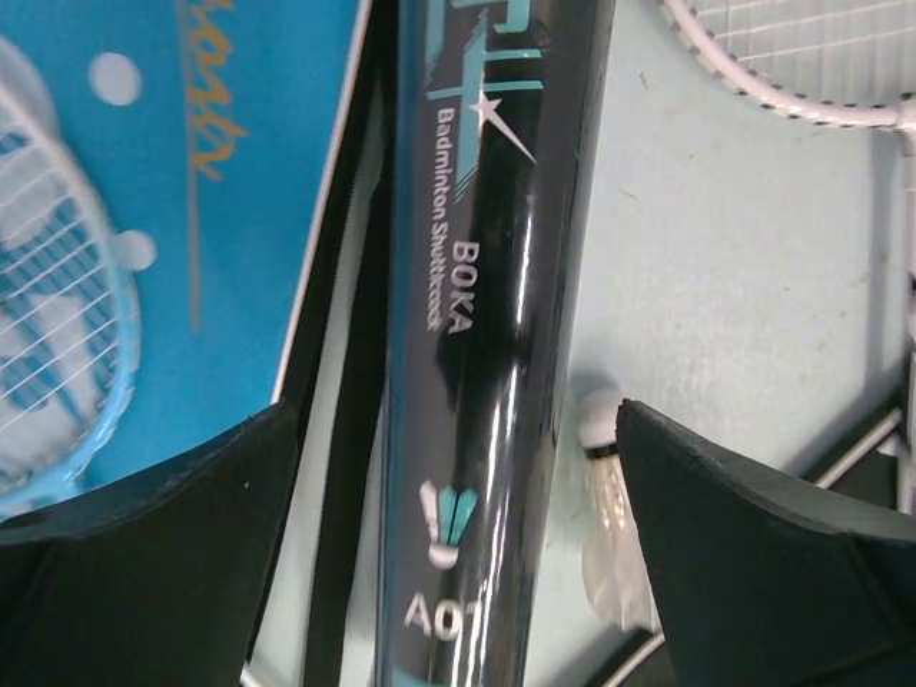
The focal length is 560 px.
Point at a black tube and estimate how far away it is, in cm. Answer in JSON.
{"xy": [501, 86], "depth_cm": 14.6}
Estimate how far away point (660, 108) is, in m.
0.205
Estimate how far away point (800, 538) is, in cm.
6.8
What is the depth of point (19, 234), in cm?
21.6
